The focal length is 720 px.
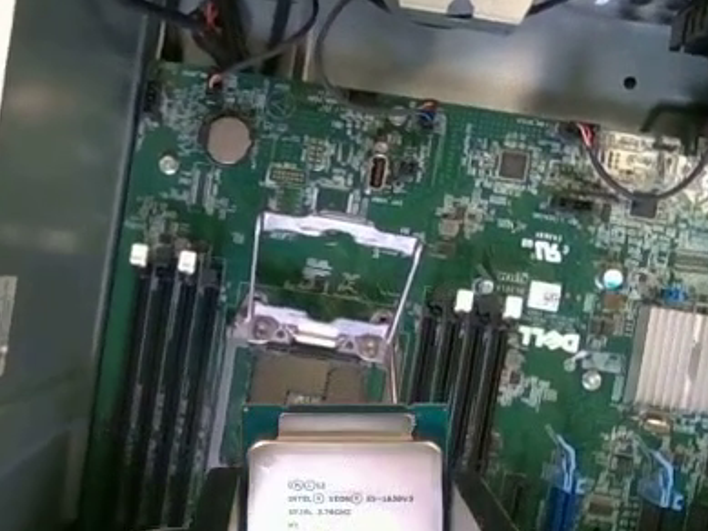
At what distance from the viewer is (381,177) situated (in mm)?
297

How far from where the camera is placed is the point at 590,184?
1.039ft

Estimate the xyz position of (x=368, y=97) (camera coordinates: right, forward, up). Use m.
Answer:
(0.006, 0.310, 0.072)

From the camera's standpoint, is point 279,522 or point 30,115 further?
point 30,115

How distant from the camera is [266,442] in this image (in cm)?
14.0

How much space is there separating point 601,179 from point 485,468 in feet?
0.436

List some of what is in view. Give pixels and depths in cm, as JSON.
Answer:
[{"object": "cpu cover", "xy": [321, 271], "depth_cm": 31.0}, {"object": "finned heat sink", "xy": [694, 359], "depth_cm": 30.9}, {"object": "green motherboard", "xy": [576, 446], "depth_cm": 31.7}]

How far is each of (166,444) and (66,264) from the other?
0.099 m

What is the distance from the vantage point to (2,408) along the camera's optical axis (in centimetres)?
20.9

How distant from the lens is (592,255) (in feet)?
1.039

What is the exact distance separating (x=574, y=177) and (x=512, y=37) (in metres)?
0.069

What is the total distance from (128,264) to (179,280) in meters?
0.024

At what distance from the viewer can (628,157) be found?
31.6cm

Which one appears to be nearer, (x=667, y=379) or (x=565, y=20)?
(x=667, y=379)

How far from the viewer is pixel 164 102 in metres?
0.305

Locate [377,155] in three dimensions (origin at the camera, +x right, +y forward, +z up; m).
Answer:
(0.009, 0.301, 0.046)

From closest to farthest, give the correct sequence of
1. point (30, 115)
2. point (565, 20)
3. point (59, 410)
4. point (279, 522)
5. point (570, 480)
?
point (279, 522) → point (30, 115) → point (59, 410) → point (570, 480) → point (565, 20)

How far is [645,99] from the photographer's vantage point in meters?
0.332
